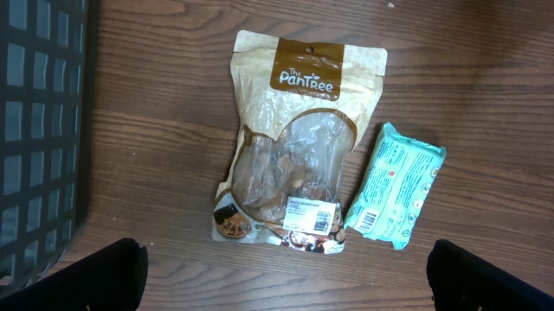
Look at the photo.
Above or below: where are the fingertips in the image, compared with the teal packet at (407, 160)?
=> below
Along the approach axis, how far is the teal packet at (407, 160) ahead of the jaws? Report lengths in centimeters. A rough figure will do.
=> 19 centimeters
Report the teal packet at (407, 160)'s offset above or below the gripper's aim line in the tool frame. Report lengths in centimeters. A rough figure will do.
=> 6 centimeters down
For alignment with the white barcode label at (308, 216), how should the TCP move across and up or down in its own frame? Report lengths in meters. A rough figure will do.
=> 0.03 meters right, 0.11 meters down
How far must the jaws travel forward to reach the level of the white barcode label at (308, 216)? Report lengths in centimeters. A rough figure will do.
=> 16 centimeters
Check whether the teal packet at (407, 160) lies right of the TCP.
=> yes
